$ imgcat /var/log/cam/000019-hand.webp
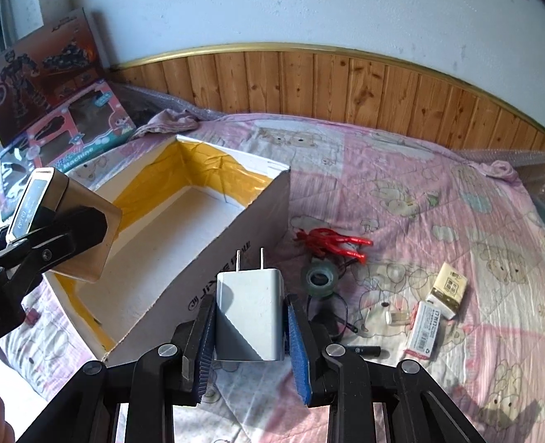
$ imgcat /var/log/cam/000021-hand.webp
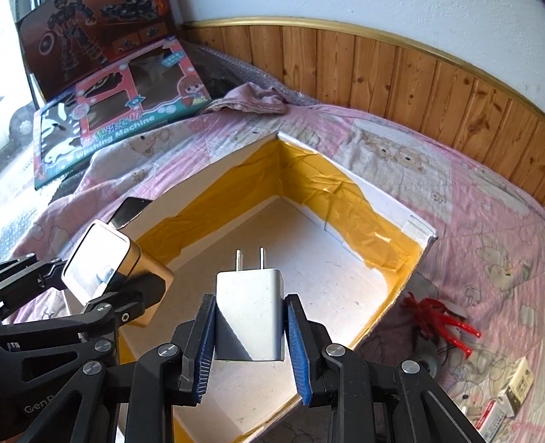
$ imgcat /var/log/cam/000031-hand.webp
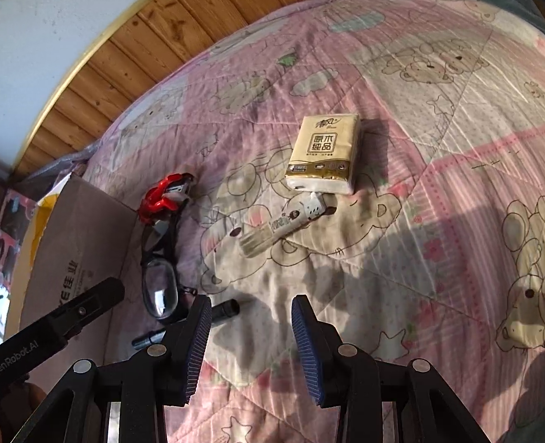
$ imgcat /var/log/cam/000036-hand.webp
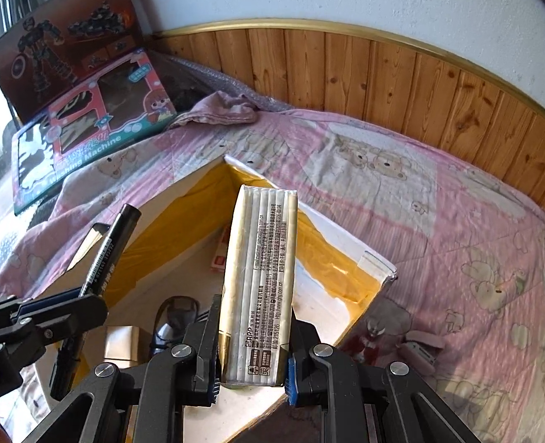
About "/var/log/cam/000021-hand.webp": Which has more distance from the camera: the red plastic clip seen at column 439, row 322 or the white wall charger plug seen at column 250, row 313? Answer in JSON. {"estimate": "red plastic clip"}
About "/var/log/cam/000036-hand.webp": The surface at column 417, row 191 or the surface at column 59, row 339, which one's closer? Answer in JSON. {"estimate": "surface at column 59, row 339"}
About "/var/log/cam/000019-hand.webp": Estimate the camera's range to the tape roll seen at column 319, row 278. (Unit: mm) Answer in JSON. {"estimate_mm": 323}
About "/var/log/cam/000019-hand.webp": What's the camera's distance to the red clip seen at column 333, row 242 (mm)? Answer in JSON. {"estimate_mm": 356}
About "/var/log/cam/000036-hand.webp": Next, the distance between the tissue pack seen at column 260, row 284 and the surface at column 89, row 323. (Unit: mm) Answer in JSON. {"estimate_mm": 101}
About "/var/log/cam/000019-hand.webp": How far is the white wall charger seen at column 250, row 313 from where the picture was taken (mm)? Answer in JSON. {"estimate_mm": 105}
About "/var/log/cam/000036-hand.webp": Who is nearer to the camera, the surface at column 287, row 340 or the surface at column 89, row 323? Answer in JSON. {"estimate": "surface at column 287, row 340"}
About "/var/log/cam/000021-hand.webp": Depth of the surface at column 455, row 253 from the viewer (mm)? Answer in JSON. {"estimate_mm": 328}
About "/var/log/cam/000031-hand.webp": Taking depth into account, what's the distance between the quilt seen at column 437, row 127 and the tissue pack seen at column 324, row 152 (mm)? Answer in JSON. {"estimate_mm": 116}
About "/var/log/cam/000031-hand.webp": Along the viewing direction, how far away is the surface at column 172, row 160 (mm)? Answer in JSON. {"estimate_mm": 349}
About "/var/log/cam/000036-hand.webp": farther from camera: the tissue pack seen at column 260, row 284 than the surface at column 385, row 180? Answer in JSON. {"estimate": false}
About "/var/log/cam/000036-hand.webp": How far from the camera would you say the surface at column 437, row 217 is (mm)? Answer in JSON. {"estimate_mm": 364}
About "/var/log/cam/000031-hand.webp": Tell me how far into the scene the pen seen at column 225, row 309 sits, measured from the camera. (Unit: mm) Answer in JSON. {"estimate_mm": 192}
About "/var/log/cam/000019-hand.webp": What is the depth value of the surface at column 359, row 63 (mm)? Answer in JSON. {"estimate_mm": 526}
